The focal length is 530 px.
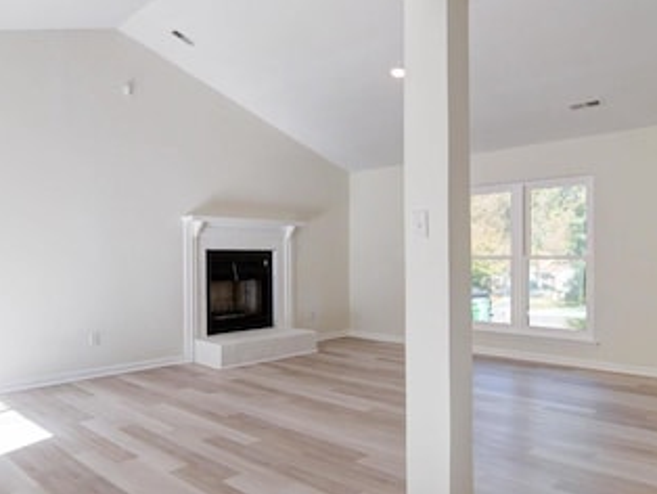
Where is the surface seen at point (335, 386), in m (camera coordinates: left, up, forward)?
(-0.01, -1.28, 4.90)

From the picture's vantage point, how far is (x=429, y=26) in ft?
7.96

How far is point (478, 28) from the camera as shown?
422cm

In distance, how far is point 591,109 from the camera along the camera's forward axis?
541 cm

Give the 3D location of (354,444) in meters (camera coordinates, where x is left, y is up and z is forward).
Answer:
(-0.13, -1.26, 3.42)

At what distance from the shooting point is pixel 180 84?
223 inches

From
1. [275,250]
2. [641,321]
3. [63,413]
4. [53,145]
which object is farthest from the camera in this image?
[275,250]

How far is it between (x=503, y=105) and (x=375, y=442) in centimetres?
350

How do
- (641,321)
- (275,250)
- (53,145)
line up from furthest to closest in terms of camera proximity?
(275,250), (641,321), (53,145)

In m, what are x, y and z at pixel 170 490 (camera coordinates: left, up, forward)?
(0.83, -1.26, 2.60)

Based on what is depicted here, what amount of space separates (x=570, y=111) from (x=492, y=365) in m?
2.64

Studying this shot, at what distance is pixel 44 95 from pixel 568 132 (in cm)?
516

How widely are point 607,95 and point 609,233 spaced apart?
4.78 ft

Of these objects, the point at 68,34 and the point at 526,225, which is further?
the point at 526,225

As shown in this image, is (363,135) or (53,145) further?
(363,135)

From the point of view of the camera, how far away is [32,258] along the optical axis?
4419 millimetres

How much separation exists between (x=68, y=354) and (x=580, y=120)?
541 centimetres

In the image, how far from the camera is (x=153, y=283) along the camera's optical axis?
537 centimetres

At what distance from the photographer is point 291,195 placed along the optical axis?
23.0 ft

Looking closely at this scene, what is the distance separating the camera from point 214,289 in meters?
6.19

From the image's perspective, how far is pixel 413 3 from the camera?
8.14 feet

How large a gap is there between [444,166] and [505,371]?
3.90 meters

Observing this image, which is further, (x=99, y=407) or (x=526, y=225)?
(x=526, y=225)
